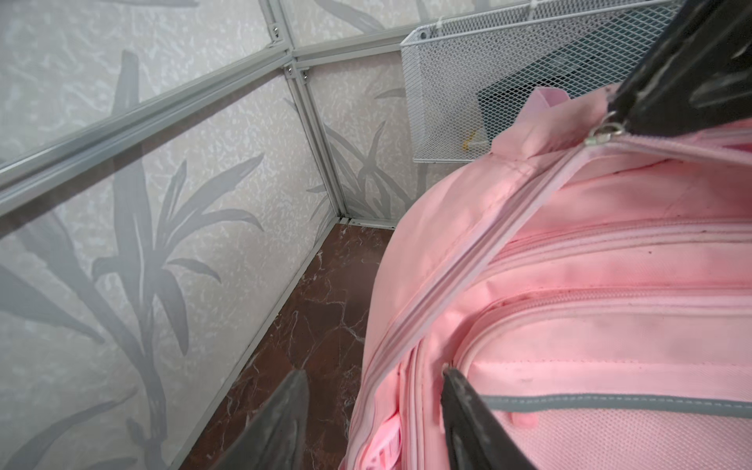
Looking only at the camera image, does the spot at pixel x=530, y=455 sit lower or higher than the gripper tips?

Lower.

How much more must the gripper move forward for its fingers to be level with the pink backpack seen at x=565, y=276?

1.9 in.

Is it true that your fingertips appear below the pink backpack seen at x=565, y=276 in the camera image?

Yes.

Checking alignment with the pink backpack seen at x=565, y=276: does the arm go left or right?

Right.

